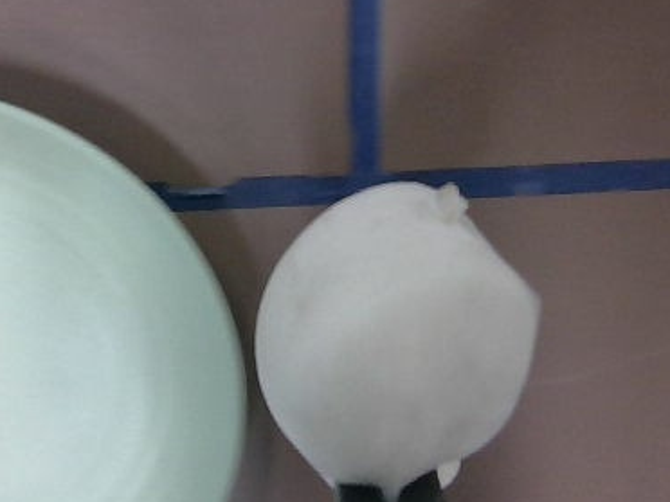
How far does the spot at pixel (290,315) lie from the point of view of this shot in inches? Around 6 in.
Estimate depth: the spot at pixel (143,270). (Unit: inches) Around 10 in.
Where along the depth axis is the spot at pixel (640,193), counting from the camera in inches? Around 10 in.
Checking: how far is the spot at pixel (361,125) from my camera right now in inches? Around 9 in.
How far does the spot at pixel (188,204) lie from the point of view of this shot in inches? Around 9 in.
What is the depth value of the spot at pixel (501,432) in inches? Around 11 in.
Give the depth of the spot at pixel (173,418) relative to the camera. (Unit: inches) Around 10 in.
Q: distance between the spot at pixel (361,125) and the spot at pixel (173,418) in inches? Around 4 in.
